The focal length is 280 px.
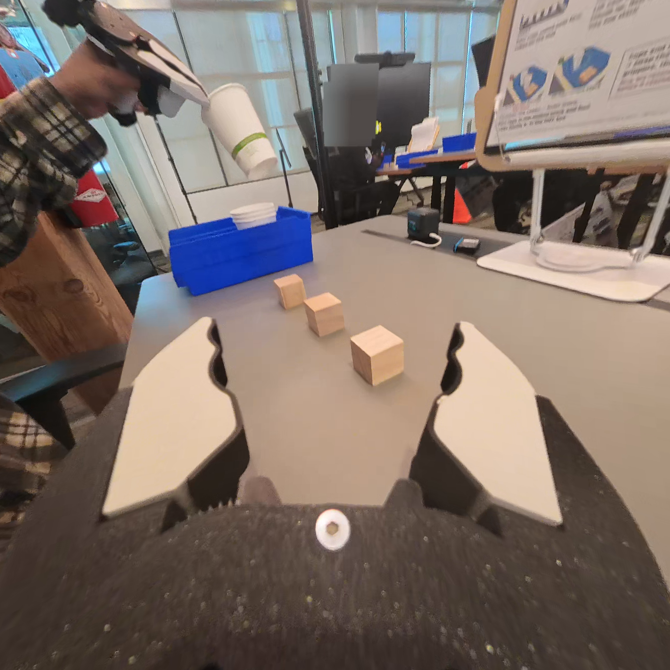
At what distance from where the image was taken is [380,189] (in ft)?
8.49

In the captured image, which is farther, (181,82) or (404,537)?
(181,82)

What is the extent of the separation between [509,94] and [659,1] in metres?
0.14

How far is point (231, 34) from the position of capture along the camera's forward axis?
3929 mm

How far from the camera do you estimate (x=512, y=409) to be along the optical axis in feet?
0.26

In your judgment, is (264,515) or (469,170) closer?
(264,515)

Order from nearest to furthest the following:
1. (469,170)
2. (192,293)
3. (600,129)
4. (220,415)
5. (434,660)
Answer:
(434,660), (220,415), (600,129), (192,293), (469,170)

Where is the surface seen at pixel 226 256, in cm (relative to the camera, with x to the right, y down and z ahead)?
(-21.1, -15.3, 54.6)

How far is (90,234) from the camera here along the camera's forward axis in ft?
7.57

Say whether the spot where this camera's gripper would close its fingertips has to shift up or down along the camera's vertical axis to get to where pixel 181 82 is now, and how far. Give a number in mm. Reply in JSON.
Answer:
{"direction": "up", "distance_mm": 344}

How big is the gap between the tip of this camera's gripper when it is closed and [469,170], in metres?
2.22

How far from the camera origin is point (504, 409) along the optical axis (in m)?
0.08

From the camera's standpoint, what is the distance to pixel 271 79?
436.6cm

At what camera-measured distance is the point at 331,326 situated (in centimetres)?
37.2

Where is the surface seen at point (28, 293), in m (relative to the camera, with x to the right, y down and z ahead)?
(-0.690, -0.094, 0.632)

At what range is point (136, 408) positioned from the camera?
0.08 m

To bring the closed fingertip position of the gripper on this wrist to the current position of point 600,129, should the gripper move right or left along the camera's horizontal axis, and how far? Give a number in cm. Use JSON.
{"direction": "right", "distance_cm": 31.3}

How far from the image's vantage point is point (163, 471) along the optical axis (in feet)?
0.20

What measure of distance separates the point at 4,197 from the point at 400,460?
56.0cm

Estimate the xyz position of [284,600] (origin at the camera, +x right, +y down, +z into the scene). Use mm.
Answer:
(-7, 39, 41)

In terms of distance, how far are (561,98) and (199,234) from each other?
0.70 meters

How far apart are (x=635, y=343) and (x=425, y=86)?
5.42 meters

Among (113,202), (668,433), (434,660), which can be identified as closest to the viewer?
(434,660)

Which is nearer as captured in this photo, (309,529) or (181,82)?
(309,529)

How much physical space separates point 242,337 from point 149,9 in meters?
5.50

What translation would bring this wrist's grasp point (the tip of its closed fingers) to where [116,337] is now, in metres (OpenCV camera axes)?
(-0.580, 0.017, 0.604)

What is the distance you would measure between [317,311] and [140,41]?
445 millimetres
